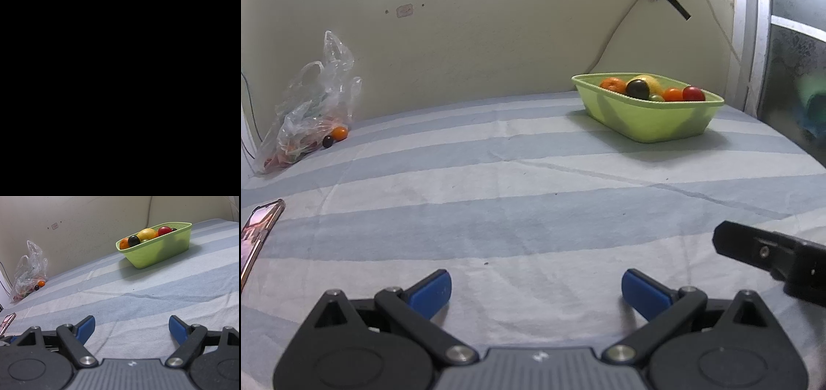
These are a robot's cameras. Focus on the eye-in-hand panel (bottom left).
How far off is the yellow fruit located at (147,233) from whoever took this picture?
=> Approx. 310 mm.
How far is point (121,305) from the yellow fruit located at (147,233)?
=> Approx. 182 mm.
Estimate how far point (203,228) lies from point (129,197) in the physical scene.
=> Approx. 291 mm.
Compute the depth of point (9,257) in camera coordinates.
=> Approx. 691 mm.
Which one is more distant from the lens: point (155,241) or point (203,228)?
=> Point (203,228).
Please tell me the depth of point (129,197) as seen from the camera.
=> Approx. 468 mm.
